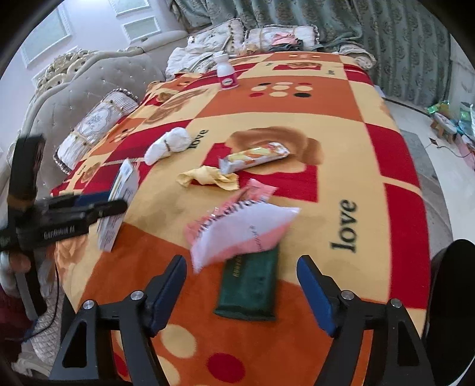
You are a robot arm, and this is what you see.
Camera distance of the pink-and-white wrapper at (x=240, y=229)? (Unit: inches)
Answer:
5.3 inches
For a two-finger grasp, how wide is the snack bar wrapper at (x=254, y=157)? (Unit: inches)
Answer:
0.9 inches
